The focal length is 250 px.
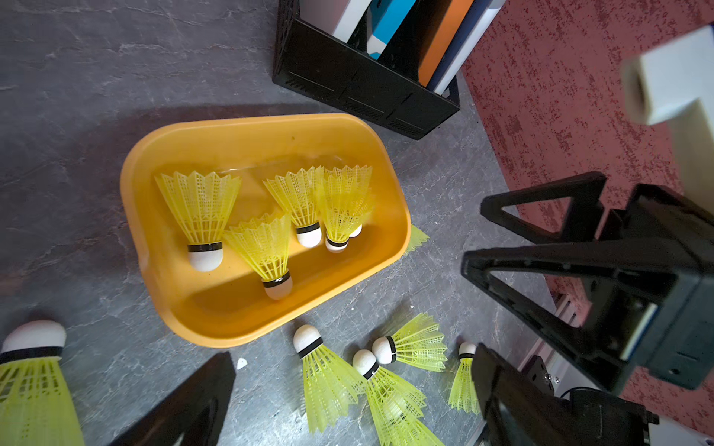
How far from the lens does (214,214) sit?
211 millimetres

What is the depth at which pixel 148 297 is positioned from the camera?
209 mm

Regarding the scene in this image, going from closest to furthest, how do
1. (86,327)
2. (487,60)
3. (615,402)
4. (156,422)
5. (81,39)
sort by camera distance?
1. (156,422)
2. (86,327)
3. (81,39)
4. (615,402)
5. (487,60)

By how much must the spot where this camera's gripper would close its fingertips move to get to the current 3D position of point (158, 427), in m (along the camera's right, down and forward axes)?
(-0.048, -0.003, -0.034)

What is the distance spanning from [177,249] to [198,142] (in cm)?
9.1

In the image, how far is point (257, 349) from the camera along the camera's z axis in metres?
0.241

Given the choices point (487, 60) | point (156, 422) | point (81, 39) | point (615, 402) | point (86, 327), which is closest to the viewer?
point (156, 422)

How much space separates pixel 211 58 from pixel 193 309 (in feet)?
0.838

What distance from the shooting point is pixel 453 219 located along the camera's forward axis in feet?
1.453

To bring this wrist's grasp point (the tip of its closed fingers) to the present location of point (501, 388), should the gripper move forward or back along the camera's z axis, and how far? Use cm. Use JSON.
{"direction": "back", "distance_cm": 1.7}

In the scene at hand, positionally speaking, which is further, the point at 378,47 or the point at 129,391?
the point at 378,47

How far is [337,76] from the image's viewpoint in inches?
12.24

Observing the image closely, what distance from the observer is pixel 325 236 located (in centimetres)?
28.8

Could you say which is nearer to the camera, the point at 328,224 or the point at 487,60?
the point at 328,224

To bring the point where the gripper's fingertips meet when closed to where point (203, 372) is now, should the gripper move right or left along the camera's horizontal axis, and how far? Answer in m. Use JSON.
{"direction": "left", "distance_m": 0.048}

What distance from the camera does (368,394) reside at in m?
0.272

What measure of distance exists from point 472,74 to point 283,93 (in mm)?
535

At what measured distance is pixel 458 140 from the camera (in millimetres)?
510

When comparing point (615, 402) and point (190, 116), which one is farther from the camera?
point (615, 402)

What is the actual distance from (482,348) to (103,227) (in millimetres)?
280

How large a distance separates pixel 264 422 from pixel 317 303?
0.395 ft

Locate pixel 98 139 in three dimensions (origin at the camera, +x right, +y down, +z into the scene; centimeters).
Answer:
(-22.1, -6.7, 21.7)

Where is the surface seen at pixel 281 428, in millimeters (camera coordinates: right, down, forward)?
(-68, 183, 236)

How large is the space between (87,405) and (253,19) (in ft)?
1.324

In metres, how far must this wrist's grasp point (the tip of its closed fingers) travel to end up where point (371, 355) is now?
0.203

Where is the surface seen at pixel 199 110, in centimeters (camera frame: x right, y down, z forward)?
(-16.3, -11.0, 26.6)

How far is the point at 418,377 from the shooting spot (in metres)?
0.328
